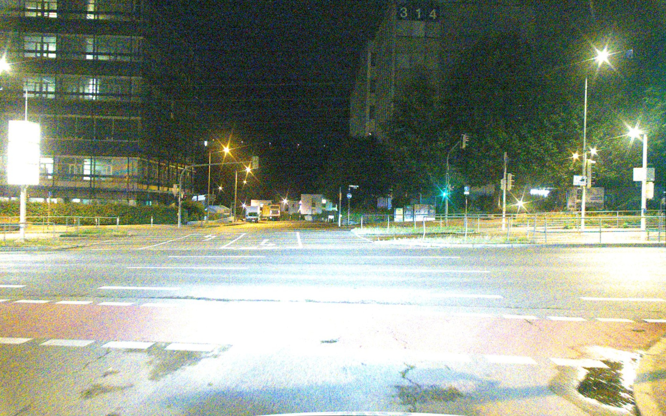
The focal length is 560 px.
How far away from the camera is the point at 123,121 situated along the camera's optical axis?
183 ft

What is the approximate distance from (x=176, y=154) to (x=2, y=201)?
19.2 meters

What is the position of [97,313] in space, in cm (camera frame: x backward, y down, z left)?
(-808, 150, 348)

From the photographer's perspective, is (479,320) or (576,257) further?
(576,257)

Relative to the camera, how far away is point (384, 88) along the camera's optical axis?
66950mm

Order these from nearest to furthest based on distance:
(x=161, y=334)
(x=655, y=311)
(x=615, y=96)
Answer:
(x=161, y=334) → (x=655, y=311) → (x=615, y=96)

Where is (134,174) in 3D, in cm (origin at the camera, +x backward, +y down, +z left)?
(-5571, -286, 2031)

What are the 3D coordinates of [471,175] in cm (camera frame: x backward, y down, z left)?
(-5213, -261, -1240)

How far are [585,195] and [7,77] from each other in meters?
56.7

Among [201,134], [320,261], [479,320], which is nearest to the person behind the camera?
[479,320]

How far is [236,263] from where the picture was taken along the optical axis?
15.2 metres

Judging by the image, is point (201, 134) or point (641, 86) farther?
point (201, 134)

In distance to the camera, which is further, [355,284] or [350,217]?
[350,217]

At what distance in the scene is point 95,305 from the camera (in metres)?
8.75

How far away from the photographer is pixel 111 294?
984 centimetres

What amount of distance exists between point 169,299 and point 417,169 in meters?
40.9

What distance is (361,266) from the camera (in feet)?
48.2

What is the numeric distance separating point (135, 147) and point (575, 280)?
5077 centimetres

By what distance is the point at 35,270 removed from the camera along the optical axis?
1375 cm

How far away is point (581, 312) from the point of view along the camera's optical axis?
8.90 meters

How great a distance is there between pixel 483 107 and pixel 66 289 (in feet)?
149

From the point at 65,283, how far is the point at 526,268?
35.9 feet

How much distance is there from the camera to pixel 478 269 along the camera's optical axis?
46.3 feet
